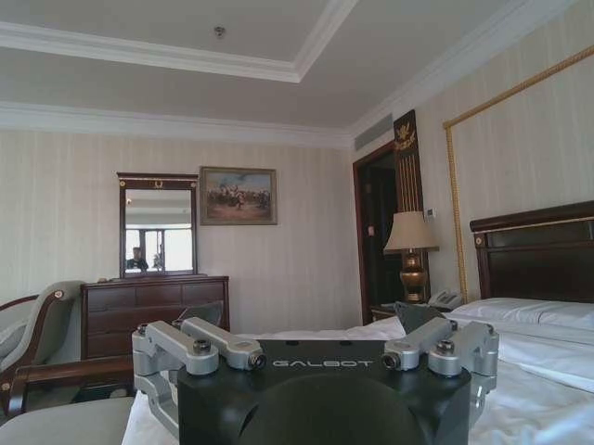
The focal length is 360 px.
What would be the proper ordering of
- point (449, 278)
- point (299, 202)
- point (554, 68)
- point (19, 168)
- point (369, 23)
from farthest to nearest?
point (299, 202) → point (19, 168) → point (449, 278) → point (369, 23) → point (554, 68)

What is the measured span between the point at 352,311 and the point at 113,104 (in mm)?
3132

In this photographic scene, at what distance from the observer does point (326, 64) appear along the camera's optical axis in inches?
110.64

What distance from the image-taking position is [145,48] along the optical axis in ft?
8.549

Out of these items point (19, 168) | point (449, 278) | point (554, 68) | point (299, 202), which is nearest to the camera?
point (554, 68)

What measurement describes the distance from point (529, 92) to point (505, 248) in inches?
37.86

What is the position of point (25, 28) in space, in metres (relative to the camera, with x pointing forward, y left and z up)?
(2.327, 1.719, 1.277)

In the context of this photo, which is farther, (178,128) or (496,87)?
(178,128)

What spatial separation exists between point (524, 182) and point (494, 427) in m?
1.917

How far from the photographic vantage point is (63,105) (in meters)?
3.147

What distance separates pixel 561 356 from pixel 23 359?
2.911m

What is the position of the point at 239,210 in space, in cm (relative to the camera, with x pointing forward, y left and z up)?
(372.3, 53.6, 15.2)

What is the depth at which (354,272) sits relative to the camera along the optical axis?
4.065m

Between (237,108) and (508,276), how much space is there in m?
2.674

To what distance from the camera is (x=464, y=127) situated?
2.629 metres

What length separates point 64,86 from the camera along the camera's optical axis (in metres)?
2.863

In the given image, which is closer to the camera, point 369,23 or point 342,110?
point 369,23

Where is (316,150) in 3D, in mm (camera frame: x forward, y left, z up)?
(4105, -267, 849)

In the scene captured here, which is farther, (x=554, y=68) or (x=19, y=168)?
(x=19, y=168)

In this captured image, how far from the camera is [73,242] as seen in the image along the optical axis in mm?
3182

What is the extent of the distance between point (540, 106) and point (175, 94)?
2.693 m

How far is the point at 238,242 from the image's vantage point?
3687mm

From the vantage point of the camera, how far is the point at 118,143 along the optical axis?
3414 millimetres
